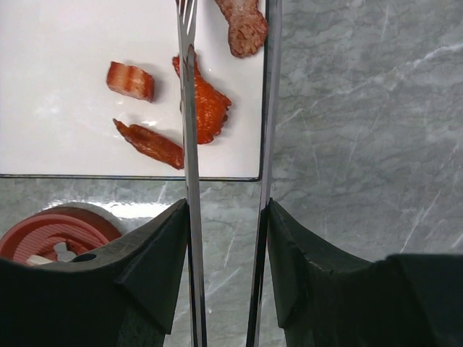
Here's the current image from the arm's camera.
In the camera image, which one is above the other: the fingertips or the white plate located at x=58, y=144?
In the camera image, the white plate located at x=58, y=144 is above the fingertips.
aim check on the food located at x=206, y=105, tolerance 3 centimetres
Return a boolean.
true
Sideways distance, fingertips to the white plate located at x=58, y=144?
Something like 5.6 inches to the left.
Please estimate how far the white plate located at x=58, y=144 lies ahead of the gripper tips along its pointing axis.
About 3.2 inches along the axis.
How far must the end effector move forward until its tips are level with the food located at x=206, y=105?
3.5 inches ahead.
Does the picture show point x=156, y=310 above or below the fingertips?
Point x=156, y=310 appears below the fingertips in the picture.
